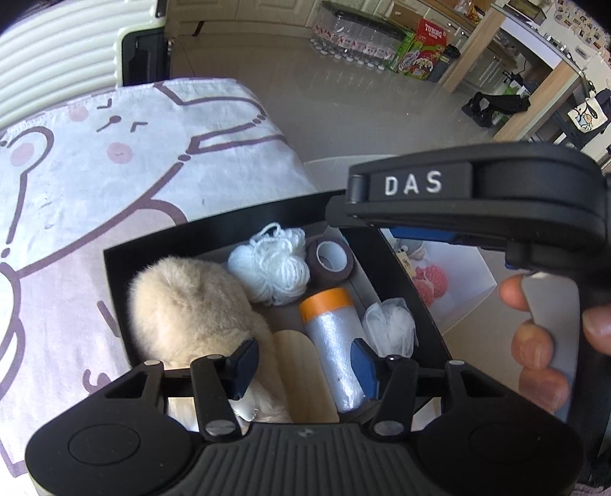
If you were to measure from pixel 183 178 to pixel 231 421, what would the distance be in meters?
0.268

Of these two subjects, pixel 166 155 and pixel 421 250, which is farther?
pixel 421 250

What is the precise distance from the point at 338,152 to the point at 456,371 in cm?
65.1

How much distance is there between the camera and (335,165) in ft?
1.494

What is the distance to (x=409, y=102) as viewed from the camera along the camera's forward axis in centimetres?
97.7

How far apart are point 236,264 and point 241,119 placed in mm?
243

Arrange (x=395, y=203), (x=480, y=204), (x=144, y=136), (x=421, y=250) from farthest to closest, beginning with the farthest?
(x=421, y=250), (x=144, y=136), (x=395, y=203), (x=480, y=204)

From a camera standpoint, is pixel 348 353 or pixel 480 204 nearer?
pixel 480 204

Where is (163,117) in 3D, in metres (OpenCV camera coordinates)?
(-0.186, -0.213, 0.297)

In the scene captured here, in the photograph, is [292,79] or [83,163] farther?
[292,79]

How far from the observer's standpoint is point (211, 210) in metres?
0.260

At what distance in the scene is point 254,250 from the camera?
207mm

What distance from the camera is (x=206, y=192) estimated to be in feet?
0.874

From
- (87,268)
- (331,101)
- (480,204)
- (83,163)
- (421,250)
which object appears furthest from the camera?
(331,101)

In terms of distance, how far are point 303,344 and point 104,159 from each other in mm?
297

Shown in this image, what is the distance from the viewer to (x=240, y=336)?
0.150 metres

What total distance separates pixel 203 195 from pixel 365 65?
1.275 metres

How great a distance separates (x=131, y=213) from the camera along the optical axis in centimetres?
23.2

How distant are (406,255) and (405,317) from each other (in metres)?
0.335

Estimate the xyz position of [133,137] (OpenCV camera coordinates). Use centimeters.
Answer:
(-20.9, -17.4, 27.1)

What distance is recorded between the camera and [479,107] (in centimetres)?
116.4

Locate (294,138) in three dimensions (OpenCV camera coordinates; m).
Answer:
(-0.023, -0.332, 0.615)

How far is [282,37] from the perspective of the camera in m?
0.959
